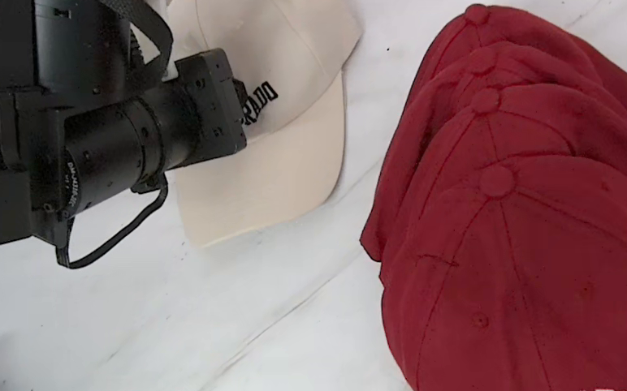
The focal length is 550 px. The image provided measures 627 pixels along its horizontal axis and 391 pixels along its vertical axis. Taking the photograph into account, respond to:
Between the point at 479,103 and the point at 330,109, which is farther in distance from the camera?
the point at 330,109

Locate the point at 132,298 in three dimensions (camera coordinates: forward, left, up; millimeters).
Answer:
(517, 156, -87)

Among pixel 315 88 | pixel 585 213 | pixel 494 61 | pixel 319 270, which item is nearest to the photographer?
pixel 585 213

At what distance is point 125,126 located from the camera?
33.9cm

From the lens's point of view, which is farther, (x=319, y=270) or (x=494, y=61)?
(x=319, y=270)

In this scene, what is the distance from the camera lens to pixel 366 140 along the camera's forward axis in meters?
0.465

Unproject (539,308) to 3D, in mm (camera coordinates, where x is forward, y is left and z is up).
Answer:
(246, -109, -50)

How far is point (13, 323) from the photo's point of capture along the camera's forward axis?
573mm

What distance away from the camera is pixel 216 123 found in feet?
1.290

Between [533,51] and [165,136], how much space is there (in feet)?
0.758

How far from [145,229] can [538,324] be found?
393 mm

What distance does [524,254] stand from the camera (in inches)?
9.66

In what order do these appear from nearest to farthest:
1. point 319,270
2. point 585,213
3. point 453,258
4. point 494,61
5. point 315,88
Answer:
point 585,213 → point 453,258 → point 494,61 → point 319,270 → point 315,88

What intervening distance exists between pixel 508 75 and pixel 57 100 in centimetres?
23.1

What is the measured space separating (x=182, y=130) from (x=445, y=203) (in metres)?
0.190

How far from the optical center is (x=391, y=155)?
360 millimetres

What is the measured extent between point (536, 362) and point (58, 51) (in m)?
0.267

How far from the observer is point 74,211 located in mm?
316

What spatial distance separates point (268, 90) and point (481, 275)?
0.255 m

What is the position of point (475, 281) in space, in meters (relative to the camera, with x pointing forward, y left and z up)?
(0.266, -0.083, -0.040)

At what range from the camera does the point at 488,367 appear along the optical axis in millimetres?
270

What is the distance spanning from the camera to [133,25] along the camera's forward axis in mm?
296

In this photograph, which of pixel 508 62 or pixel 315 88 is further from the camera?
pixel 315 88
